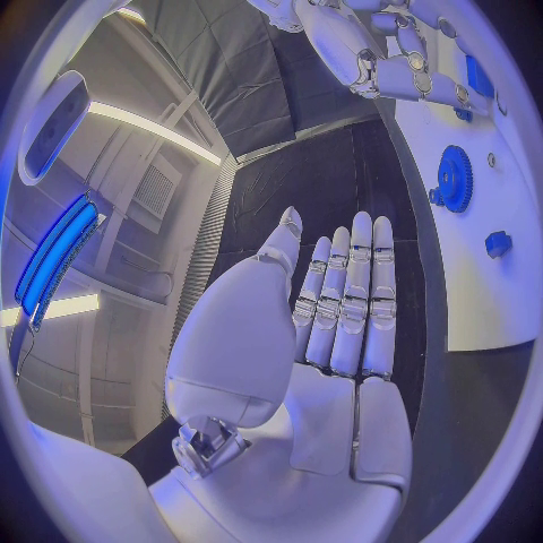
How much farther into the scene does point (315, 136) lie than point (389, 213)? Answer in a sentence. Depth difference is 15.8 inches.
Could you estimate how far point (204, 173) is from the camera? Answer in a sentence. It's roughly 79.0 inches from the lens.
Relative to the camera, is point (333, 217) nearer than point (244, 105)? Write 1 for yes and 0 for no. 1
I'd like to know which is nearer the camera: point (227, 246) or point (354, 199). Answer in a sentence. Point (354, 199) is closest.
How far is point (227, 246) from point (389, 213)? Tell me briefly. About 43.4 inches, straight-line.
